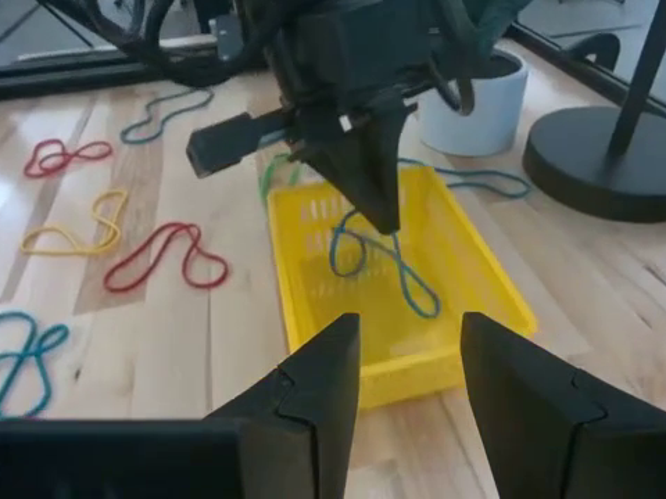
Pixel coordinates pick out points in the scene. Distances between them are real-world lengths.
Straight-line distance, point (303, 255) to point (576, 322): 18.0 centimetres.
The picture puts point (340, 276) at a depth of 31.2 centimetres.
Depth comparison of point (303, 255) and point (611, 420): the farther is point (303, 255).
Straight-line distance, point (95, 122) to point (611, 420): 59.1 centimetres.
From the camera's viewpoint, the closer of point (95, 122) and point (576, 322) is point (576, 322).
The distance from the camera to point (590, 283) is 29.3 centimetres.
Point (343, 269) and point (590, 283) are 16.9 centimetres apart.
